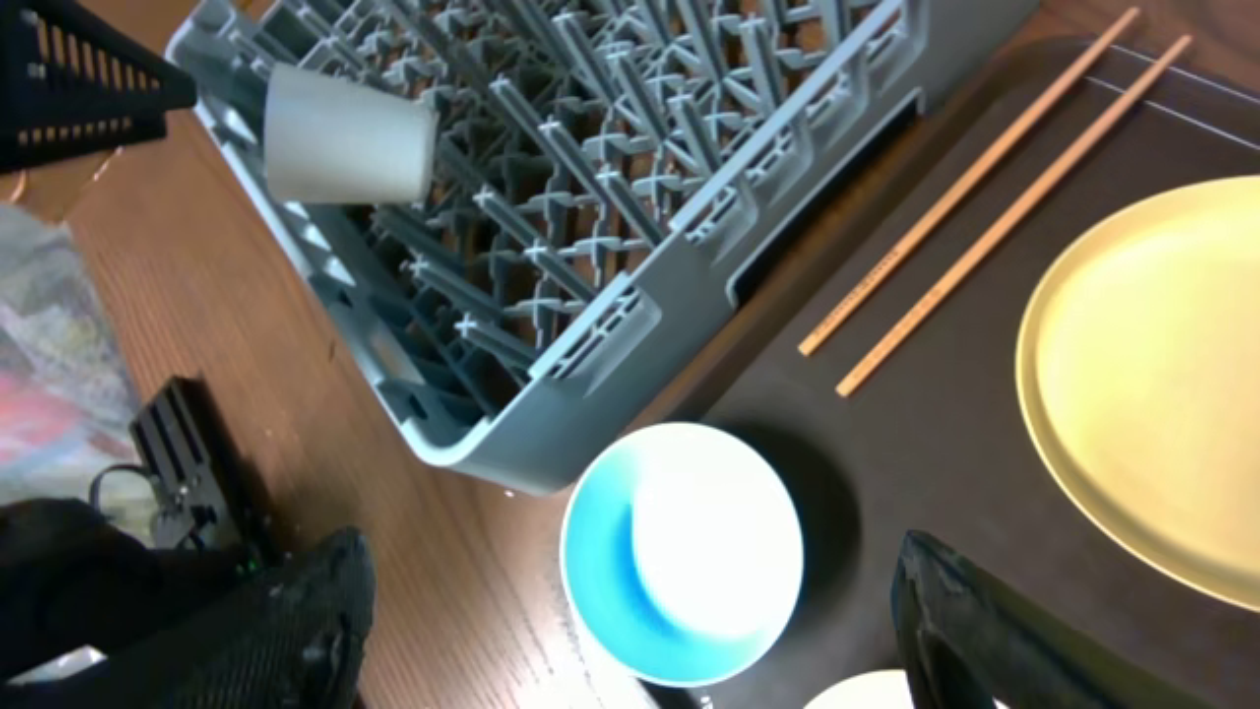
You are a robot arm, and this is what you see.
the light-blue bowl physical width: 119 mm
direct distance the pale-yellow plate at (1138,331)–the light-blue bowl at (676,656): 264 mm
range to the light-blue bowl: 307 mm
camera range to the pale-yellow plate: 292 mm
